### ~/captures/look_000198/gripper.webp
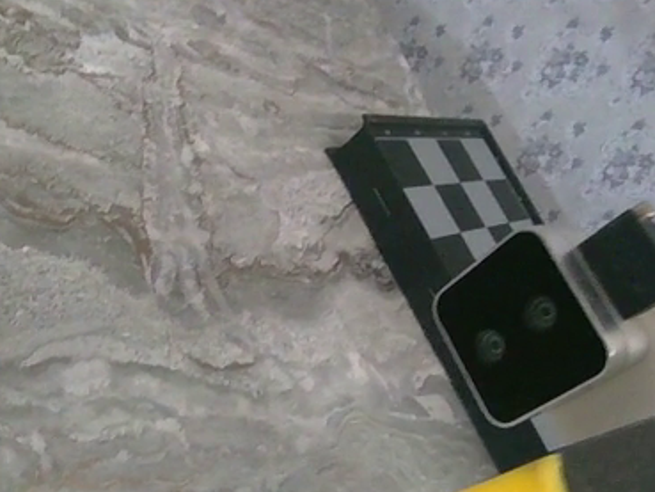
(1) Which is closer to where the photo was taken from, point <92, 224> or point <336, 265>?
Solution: Point <92, 224>
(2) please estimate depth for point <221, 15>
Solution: 51.6 cm
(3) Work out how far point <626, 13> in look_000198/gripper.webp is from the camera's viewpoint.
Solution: 65.1 cm
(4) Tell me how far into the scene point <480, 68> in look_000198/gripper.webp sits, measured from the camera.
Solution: 74.3 cm
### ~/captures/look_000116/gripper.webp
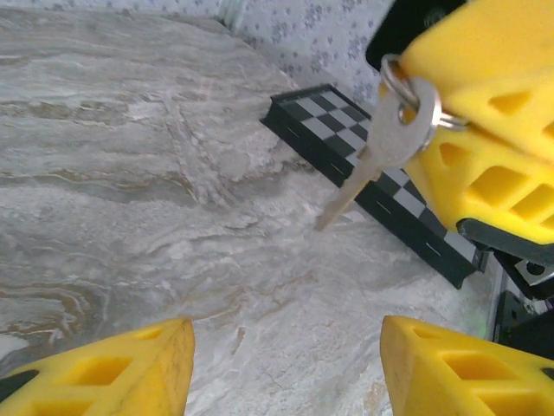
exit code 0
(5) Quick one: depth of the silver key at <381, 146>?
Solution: 6.5 cm
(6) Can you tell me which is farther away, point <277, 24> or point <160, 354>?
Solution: Point <277, 24>
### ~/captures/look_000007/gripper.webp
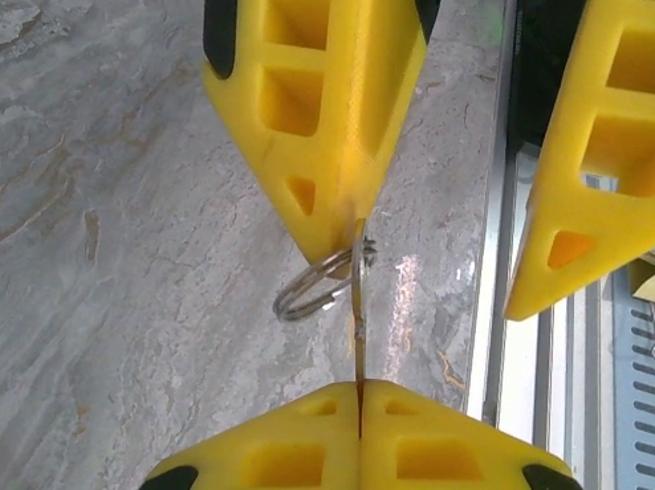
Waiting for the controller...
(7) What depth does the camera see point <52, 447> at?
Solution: 21.4 cm
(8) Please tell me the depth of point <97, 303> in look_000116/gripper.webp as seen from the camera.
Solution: 23.8 cm
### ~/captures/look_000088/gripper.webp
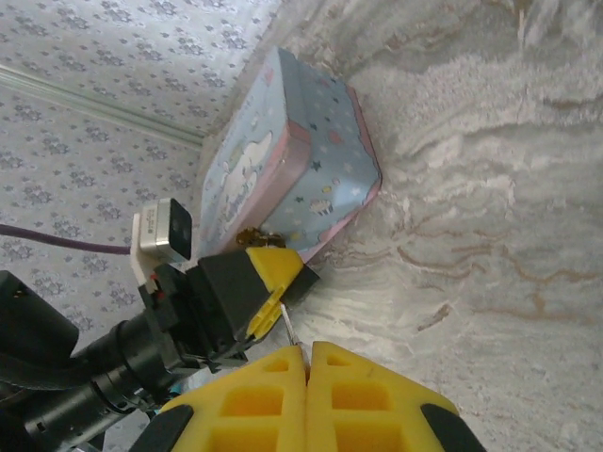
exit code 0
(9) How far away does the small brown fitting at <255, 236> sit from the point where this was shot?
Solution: 26.3 cm
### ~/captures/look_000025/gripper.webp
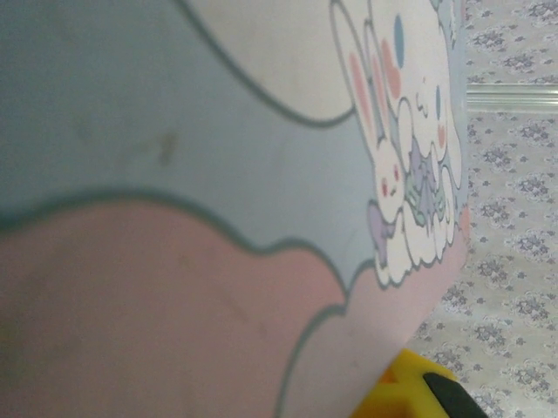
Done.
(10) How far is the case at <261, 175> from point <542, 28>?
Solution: 71.7 cm
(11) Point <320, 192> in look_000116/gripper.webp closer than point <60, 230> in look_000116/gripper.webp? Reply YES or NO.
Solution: NO
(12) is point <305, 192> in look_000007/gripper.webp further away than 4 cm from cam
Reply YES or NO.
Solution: YES
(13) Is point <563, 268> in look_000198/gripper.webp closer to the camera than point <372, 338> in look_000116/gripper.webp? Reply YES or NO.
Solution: YES
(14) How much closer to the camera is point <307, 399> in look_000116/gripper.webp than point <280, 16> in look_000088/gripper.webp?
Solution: 30.9 cm
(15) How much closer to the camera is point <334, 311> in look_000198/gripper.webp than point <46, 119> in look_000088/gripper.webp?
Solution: 34.1 cm
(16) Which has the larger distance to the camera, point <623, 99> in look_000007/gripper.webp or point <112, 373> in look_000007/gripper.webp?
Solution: Point <112, 373> in look_000007/gripper.webp
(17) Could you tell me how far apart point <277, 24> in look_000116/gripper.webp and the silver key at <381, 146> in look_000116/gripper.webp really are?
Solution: 78.0 cm
